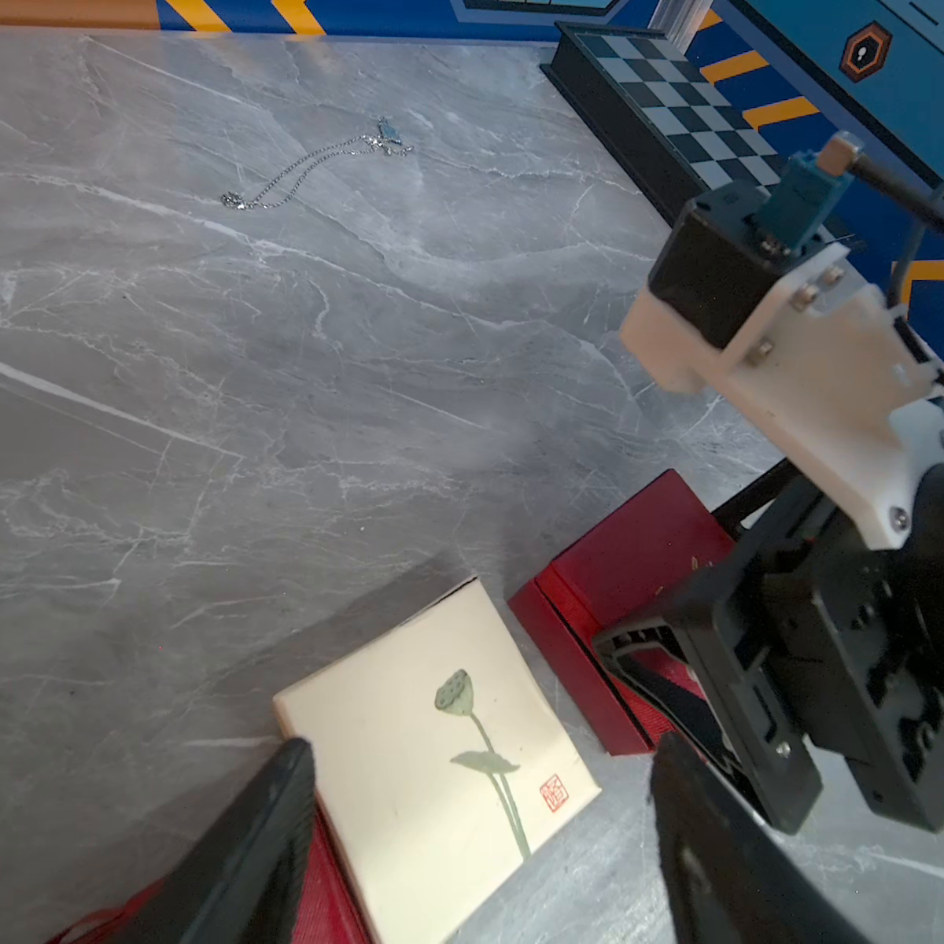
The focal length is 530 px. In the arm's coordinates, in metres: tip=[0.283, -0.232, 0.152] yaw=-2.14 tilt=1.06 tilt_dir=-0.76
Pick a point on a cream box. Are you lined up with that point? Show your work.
Cream box: pixel (403, 761)
Going straight down, the gripper lands at: (391, 789)
Error right in the picture ≈ 0.004 m
Error up in the picture ≈ 0.007 m
Picture right, in the arm's axes = (cos(yaw), sin(yaw)) = (cos(-2.14), sin(-2.14)) = (-0.539, -0.842)
Picture up, in the arm's axes = (-sin(yaw), cos(yaw)) = (0.842, -0.539)
Move = error right × picture right + error up × picture up = 0.004 × (-0.539, -0.842) + 0.007 × (0.842, -0.539) = (0.004, -0.007) m
Goal = tip + move = (0.283, -0.232) + (0.004, -0.007) = (0.287, -0.239) m
Distance to move = √(0.004² + (-0.007)²) = 0.008 m
Lined up (within 0.02 m)? 0.008 < 0.02, so yes
